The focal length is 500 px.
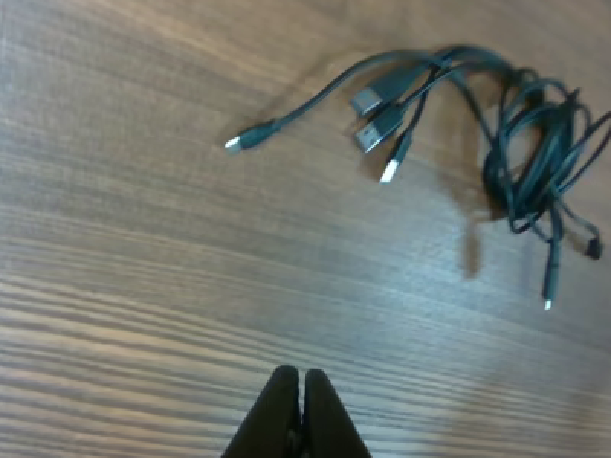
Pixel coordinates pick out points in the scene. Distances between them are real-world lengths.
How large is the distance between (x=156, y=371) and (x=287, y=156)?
0.421 feet

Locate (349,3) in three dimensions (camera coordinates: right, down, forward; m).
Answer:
(0.023, -0.120, 0.259)

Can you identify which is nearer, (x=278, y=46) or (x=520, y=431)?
(x=278, y=46)

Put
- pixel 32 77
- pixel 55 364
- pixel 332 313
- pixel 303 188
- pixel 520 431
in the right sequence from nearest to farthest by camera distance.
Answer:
pixel 32 77 → pixel 55 364 → pixel 303 188 → pixel 332 313 → pixel 520 431

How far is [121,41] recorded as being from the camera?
0.716 ft

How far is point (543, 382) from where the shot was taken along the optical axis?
1.226 feet

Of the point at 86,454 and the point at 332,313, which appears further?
the point at 332,313

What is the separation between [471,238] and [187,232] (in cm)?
18.2

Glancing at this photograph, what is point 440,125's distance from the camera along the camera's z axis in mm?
296

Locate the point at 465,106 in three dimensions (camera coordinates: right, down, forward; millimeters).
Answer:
(98, -75, 301)

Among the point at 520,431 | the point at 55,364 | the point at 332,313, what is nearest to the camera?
the point at 55,364

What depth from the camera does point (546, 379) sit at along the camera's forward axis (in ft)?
1.229

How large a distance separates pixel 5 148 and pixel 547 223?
33.0cm

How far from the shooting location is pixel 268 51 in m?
0.246

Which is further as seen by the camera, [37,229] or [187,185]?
[187,185]

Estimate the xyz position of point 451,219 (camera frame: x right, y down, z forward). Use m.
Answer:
(0.092, -0.006, 0.311)

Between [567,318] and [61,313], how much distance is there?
1.126 ft

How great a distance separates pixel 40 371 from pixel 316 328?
141 millimetres

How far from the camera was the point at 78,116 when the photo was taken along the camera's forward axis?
0.711 feet

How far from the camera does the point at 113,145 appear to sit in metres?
0.224

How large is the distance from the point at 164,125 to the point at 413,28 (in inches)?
5.92

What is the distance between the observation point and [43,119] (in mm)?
211

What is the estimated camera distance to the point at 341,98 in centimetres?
26.7
